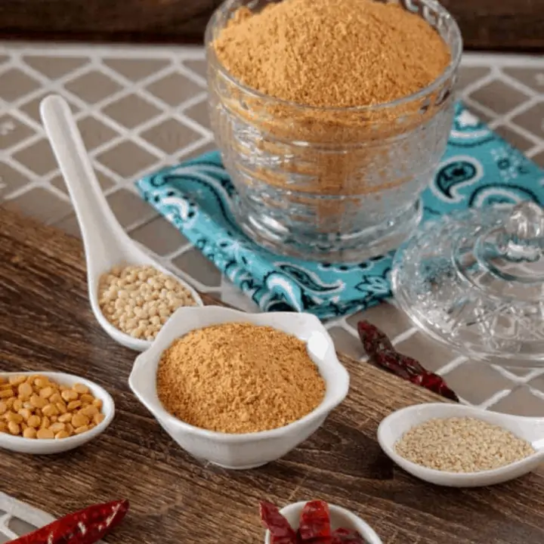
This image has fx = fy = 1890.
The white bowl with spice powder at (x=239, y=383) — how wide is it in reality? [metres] 0.082
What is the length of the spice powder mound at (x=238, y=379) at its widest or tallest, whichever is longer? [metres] 0.062
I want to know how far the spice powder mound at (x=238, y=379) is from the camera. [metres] 0.700
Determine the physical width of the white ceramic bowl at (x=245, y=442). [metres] 0.079
